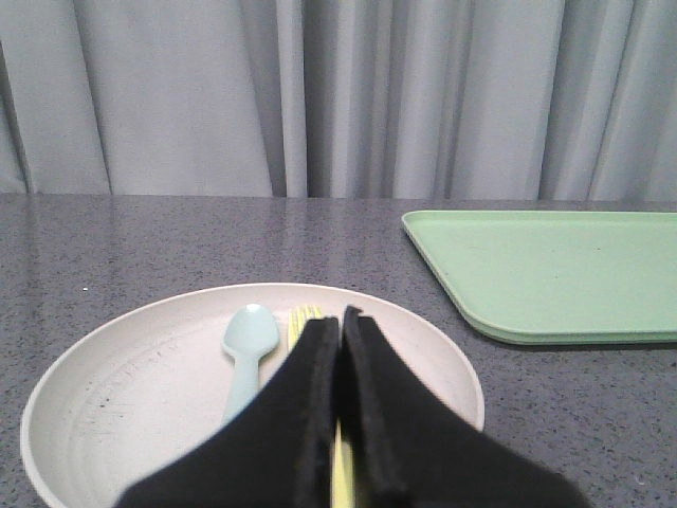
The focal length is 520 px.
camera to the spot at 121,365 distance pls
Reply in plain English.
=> Roughly 275 mm.
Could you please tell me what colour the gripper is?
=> Black or very dark grey
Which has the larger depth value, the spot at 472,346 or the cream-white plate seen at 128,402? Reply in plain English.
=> The spot at 472,346 is further away.
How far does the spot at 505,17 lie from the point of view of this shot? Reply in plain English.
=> Depth: 612 mm.
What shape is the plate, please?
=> Round
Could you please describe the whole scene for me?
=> A cream-white plate sits on a dark speckled surface, with a pale blue-green spoon and a yellow fork-like utensil on it. A light green tray or board with rounded corners is to the right, and pale grey curtains hang in the background. A dark gripper reaches in from the bottom of the view, partly covering the plate and the yellow utensil.
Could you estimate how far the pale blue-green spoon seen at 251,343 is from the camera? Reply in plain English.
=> Roughly 297 mm.
